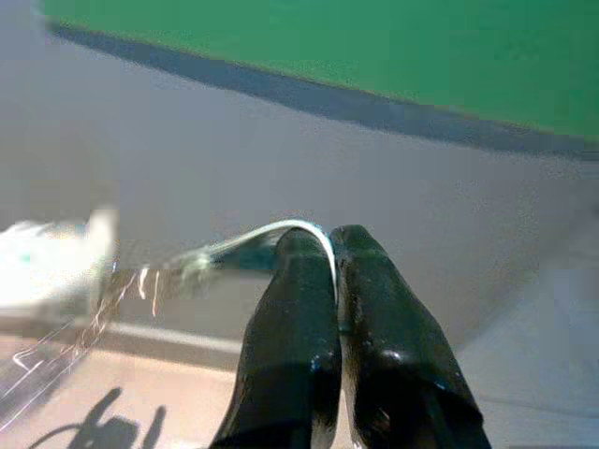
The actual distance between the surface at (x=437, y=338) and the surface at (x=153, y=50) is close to 36.2 centimeters.
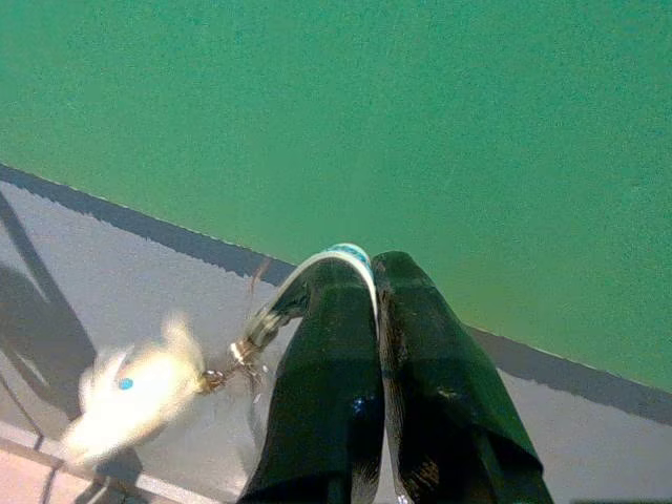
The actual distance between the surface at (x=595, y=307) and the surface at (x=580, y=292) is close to 0.8 centimeters.
